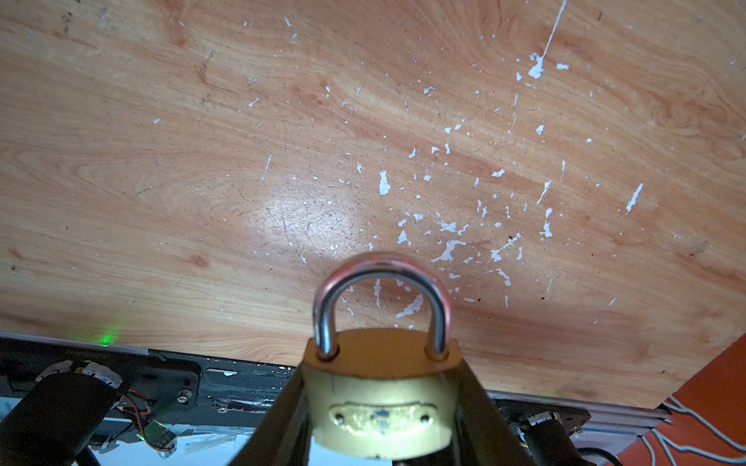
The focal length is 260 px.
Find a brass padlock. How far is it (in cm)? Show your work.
Location: (382, 393)
Edges: (306, 347), (458, 364)
Size in the image = sqrt((458 - 306)^2 + (364 - 347)^2) = 153 px
True size ≈ 4.7 cm
Distance = focal length * true size / size in the image = 260 * 4.7 / 153 = 8.0 cm
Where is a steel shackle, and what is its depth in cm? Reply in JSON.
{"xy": [371, 264], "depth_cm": 7.2}
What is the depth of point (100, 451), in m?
0.32
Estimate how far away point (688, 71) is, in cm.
21.3
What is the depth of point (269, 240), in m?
0.23
